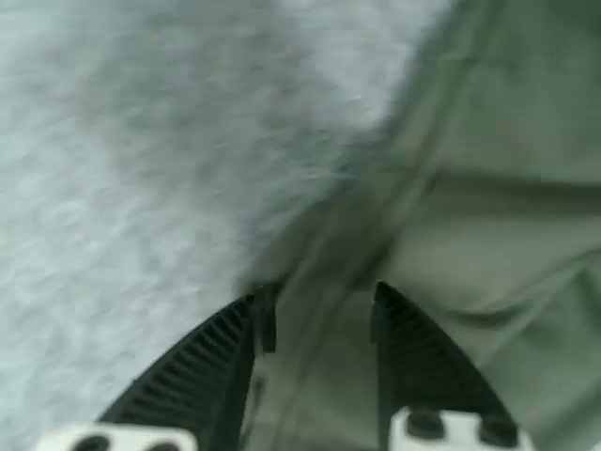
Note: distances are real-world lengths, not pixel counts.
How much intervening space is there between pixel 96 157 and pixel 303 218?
0.085 meters

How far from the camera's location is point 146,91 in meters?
0.160

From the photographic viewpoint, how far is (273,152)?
0.160m

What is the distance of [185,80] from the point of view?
0.158 meters

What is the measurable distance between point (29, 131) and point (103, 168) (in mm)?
33

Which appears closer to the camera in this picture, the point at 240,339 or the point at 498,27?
the point at 240,339

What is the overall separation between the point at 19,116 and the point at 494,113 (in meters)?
0.178

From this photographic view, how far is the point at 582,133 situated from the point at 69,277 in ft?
0.663

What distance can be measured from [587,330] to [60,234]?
0.206 m

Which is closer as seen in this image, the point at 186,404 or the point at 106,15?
the point at 186,404

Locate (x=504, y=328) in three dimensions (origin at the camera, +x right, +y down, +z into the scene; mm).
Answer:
(76, 37, 156)

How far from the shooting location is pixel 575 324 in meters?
0.154

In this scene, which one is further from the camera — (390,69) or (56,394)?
(56,394)

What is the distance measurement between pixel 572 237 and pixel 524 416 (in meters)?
0.070

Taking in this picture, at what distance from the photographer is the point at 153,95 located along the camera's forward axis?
0.160 metres

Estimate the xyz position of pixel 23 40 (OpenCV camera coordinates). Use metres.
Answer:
(-0.104, -0.070, 0.160)

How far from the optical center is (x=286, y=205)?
16.4 centimetres

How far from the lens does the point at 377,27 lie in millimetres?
148

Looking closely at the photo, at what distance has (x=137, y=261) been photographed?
17.4 centimetres

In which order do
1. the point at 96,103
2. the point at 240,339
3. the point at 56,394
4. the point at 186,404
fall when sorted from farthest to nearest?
1. the point at 56,394
2. the point at 96,103
3. the point at 240,339
4. the point at 186,404

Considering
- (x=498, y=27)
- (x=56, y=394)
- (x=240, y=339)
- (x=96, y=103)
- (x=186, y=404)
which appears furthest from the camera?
(x=56, y=394)

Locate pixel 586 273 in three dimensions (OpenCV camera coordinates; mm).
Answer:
(102, 17, 151)

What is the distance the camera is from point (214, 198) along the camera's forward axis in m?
0.165
